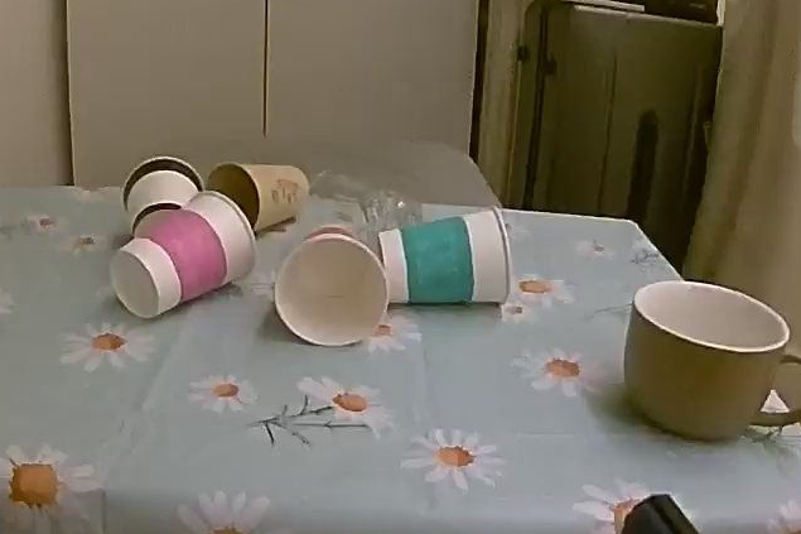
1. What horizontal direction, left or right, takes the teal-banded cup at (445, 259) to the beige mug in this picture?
Right
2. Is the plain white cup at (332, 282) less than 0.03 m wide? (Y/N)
N
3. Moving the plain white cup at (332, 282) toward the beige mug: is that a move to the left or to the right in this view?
Right
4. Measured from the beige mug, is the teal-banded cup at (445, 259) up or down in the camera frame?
Up
